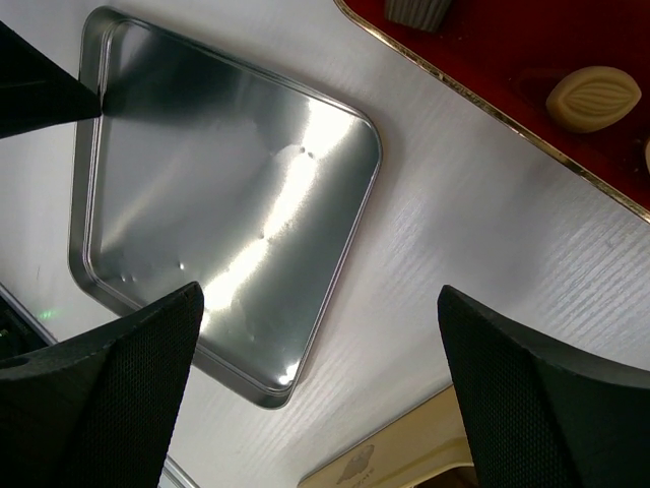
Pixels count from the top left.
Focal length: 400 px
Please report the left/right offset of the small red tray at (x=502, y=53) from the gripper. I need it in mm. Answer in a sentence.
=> The side-to-side move that centers the gripper on the small red tray at (x=502, y=53) is 67 mm to the right.
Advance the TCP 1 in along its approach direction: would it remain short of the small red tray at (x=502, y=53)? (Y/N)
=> Y
